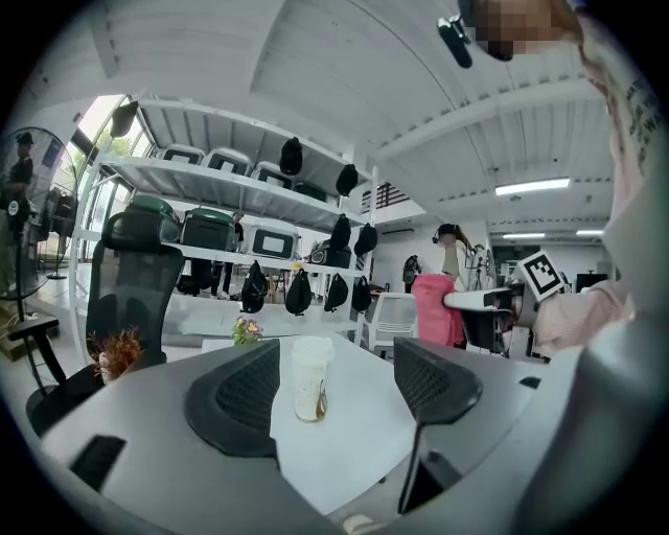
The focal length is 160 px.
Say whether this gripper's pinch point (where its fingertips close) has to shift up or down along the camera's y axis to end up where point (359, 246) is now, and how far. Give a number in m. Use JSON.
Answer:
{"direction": "up", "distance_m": 0.187}

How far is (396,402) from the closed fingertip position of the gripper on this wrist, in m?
0.44

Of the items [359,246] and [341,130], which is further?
[341,130]

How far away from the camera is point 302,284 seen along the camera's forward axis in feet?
2.87

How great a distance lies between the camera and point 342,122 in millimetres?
1626

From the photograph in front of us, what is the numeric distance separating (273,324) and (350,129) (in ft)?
7.86

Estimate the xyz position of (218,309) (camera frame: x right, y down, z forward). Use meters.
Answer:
(-0.802, 0.308, 0.900)

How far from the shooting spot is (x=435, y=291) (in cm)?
24.0

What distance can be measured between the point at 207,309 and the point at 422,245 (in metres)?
4.79

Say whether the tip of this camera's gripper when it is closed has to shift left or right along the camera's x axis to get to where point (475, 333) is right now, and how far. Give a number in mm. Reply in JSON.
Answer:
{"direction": "right", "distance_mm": 221}

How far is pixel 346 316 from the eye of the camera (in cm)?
156.7

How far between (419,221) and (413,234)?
18.26 inches

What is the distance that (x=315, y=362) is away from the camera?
0.26 metres

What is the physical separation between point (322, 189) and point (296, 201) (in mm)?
391

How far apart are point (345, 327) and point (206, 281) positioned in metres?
1.54

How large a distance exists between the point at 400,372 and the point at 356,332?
1.23 meters

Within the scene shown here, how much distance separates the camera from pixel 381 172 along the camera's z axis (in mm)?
2269

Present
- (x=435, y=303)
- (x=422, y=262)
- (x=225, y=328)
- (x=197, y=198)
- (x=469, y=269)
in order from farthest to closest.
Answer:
(x=422, y=262), (x=469, y=269), (x=197, y=198), (x=225, y=328), (x=435, y=303)

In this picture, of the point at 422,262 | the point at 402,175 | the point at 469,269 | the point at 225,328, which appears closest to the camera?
the point at 225,328

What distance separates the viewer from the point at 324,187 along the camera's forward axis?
1.51 m

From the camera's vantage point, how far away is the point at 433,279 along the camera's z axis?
247 mm

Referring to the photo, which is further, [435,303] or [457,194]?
[457,194]

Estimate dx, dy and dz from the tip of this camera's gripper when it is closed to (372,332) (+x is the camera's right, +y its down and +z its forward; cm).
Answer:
(29.2, 53.9, 117.6)

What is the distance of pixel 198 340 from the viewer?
0.58 metres

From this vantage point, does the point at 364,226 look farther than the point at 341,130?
No

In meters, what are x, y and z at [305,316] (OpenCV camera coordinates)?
(-0.253, 0.409, 1.199)

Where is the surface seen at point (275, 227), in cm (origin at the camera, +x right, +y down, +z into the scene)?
(-37.5, -22.4, 90.3)
